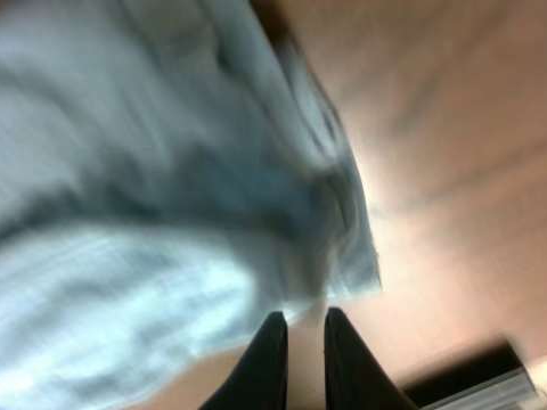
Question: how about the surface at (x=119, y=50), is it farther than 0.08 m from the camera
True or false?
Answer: true

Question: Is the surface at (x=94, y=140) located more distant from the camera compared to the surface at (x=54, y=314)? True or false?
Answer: false

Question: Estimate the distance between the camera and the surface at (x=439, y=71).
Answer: Somewhere near 0.118 m.

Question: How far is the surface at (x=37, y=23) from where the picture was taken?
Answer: About 0.099 m from the camera.

